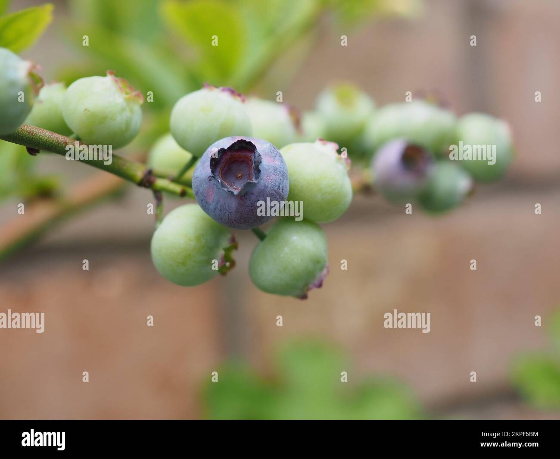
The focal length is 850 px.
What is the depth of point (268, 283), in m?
0.125
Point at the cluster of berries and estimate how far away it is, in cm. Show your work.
Location: (246, 189)
Opposite edges: (194, 92), (304, 297)
Size in pixels = sqrt((304 - 194)^2 + (297 - 92)^2) = 233 px
True size: about 3.4 cm
Distance from the camera = focal length * true size / size in pixels = 850 * 3.4 / 233 = 12.4 cm
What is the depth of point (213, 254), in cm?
12.4
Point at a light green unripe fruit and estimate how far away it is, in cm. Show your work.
Location: (412, 126)
Opposite edges: (365, 127), (454, 126)
Size in pixels = sqrt((454 - 365)^2 + (127 - 126)^2) = 89 px
True size: about 1.7 cm
Distance from the camera = focal length * true size / size in pixels = 850 * 1.7 / 89 = 16.2 cm
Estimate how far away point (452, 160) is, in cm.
17.0
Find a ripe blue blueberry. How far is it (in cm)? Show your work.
Location: (240, 180)
Opposite edges: (200, 206), (279, 153)
Size in pixels = sqrt((279 - 200)^2 + (206 - 153)^2) = 95 px
True size: about 1.3 cm
Distance from the camera = focal length * true size / size in pixels = 850 * 1.3 / 95 = 11.6 cm
